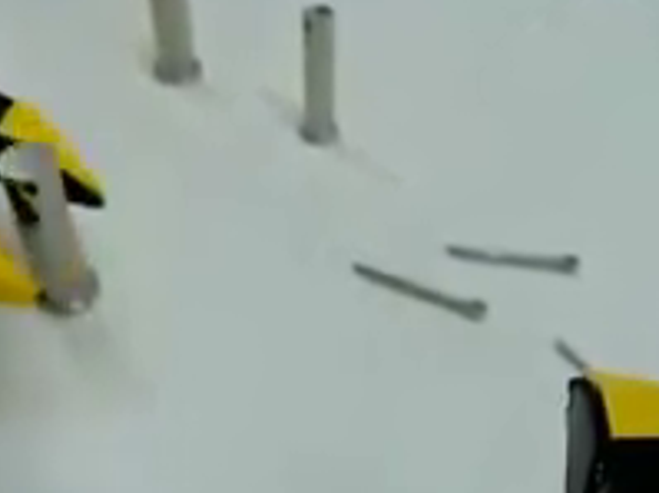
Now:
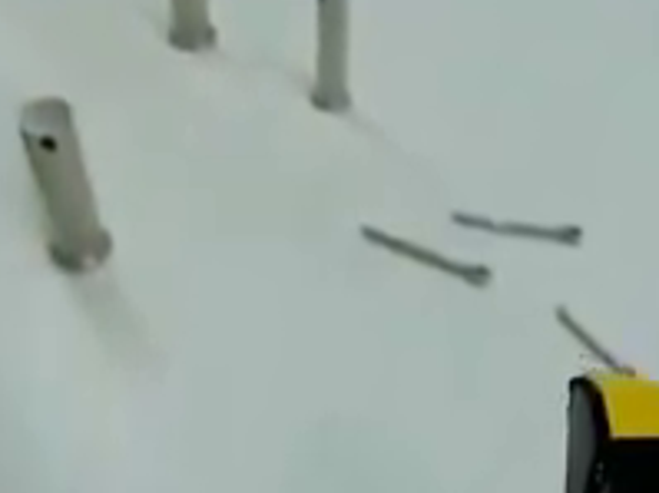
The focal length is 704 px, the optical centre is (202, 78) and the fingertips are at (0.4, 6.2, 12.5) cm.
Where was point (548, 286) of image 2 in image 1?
[544, 317]
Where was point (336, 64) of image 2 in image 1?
[323, 95]
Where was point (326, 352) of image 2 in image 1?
[319, 391]
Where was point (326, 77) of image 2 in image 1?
[313, 109]
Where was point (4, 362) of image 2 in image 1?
out of view
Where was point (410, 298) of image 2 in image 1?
[403, 333]
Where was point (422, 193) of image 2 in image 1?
[413, 224]
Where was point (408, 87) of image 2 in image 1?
[395, 114]
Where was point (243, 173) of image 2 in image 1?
[231, 210]
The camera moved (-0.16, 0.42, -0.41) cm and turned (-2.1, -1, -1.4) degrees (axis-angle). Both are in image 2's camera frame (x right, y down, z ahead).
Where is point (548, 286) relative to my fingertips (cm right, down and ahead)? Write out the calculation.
Match in image 1: (544, 317)
Lens distortion: too large to triangulate
Depth ≈ 22.4 cm
Right of the camera ≈ 12.4 cm
Down from the camera ≈ 7.5 cm
Offset = (right, down, depth) - fingertips = (12.4, 7.5, 22.4) - (0.4, 6.2, 12.5) = (12.0, 1.3, 9.9) cm
Between the fingers? no
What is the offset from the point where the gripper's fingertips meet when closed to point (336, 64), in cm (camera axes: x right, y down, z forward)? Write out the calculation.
Match in image 1: (323, 95)
Lens distortion: small
Corrected for the turn = (323, 95) rotated by (2.1, 1, 1.4) degrees = (336, 72)
Parallax in y = 72 - 64 = 8 px, too small to triangulate
Depth ≈ 31.4 cm
Right of the camera = (x - centre x) × depth / focal length = (336 - 202) × 31.4 / 704 = 6.0 cm
Down from the camera = (y - centre y) × depth / focal length = (64 - 78) × 31.4 / 704 = -0.6 cm
Offset = (right, down, depth) - fingertips = (6.0, -0.6, 31.4) - (0.4, 6.2, 12.5) = (5.6, -6.8, 18.9) cm
Between the fingers? no
